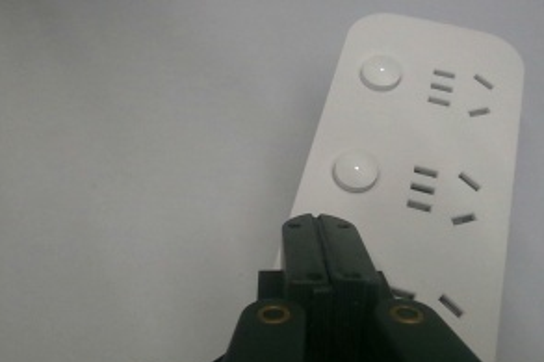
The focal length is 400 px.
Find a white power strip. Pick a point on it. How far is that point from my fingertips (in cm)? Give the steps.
Where the fingertips would meet: at (303, 253), depth: about 11.2 cm
White power strip: at (411, 164), depth: about 13.3 cm
Forward = object depth - fingertip depth = 13.3 - 11.2 = 2.1 cm
Right of the fingertips: about 3.7 cm
Down from the fingertips: about -2.8 cm
Distance = sqrt(forward^2 + right^2 + down^2) = sqrt(2.1^2 + 3.7^2 + (-2.8)^2) = 5.1 cm
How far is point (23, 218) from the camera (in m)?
0.163
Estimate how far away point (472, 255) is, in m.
0.121
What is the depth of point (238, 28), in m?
0.198
